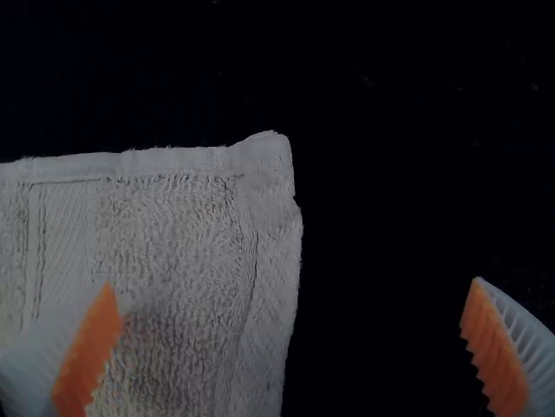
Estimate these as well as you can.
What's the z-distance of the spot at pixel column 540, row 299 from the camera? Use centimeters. 11.6
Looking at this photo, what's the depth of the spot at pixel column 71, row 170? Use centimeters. 14.0
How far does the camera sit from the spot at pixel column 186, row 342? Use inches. 5.0
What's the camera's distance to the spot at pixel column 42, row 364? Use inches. 3.4
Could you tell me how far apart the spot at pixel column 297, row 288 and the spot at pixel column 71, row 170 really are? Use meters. 0.081
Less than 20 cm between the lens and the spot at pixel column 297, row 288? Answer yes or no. yes
